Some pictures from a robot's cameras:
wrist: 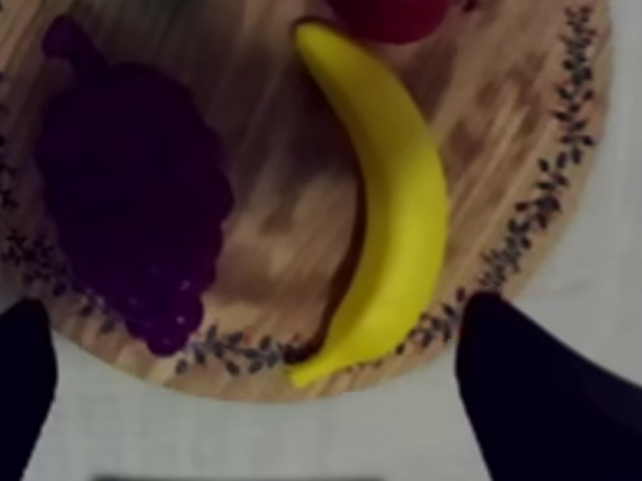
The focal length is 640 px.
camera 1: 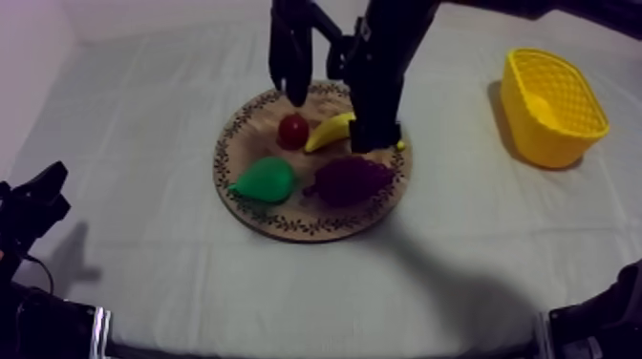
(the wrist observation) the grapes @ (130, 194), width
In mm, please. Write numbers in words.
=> sixty-two millimetres
